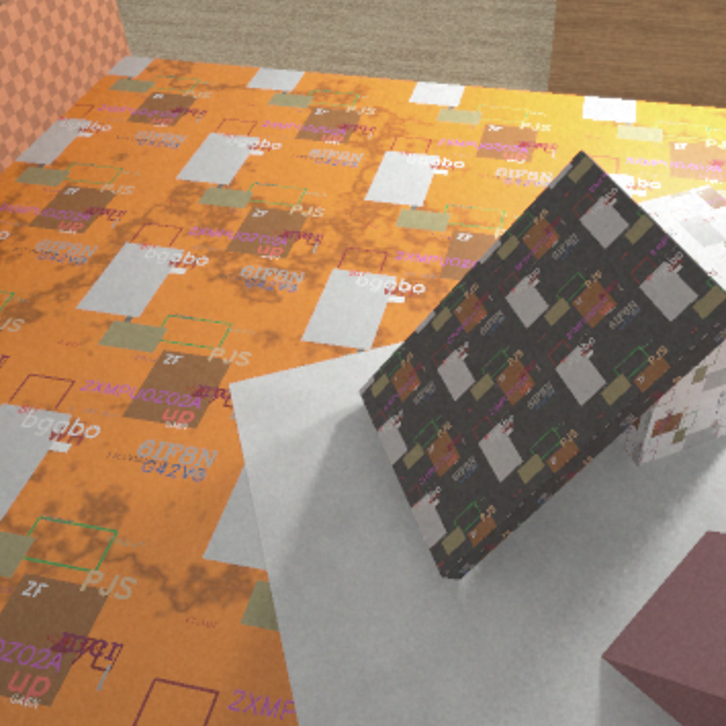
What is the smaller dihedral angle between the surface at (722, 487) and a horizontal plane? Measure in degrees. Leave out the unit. 0
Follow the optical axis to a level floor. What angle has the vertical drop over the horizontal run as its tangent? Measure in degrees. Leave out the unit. 46
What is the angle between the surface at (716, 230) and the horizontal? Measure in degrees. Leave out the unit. 0
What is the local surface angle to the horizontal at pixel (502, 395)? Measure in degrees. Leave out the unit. 45
